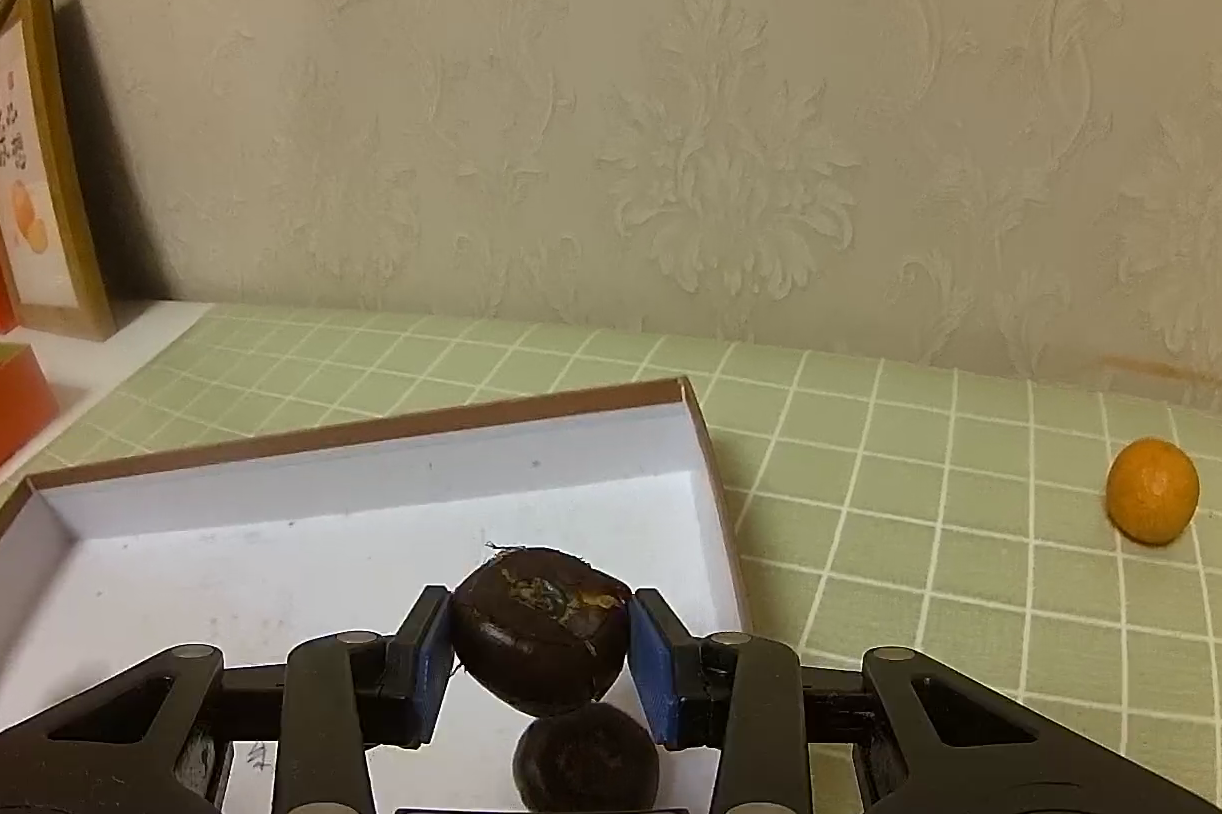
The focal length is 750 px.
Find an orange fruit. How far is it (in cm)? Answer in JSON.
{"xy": [1151, 491], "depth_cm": 20.0}
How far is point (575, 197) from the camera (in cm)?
40.0
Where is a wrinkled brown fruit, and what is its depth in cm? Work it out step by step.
Pixel: (540, 626)
Opposite edges: (460, 584), (618, 672)
Span in the image = √((618 − 460)² + (672 − 584)²) = 181 px
Real span ≈ 3.4 cm
Depth = focal length × real span / span in the image = 750 × 3.4 / 181 = 14.1 cm
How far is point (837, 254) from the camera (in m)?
0.344
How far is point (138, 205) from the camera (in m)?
0.605
